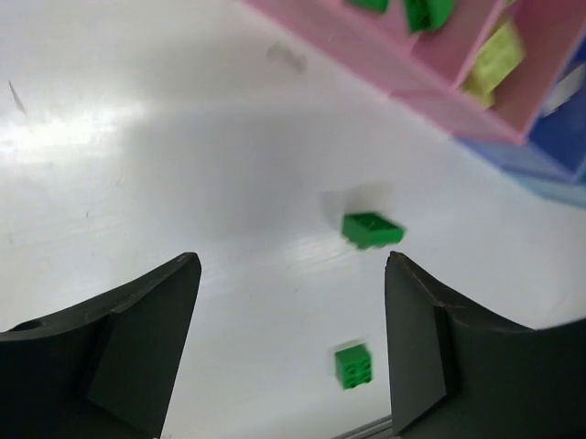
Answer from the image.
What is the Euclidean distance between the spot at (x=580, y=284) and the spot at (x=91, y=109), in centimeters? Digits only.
56.7
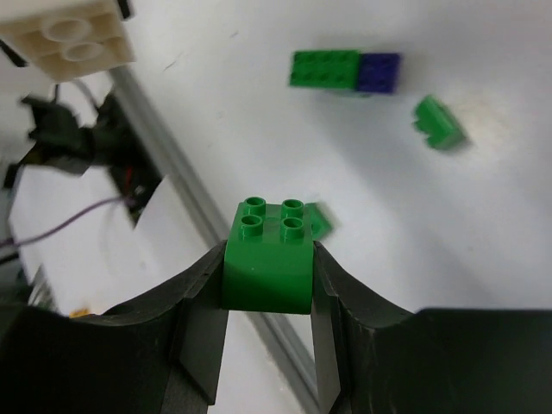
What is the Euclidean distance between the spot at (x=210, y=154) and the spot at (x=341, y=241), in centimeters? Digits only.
20.6
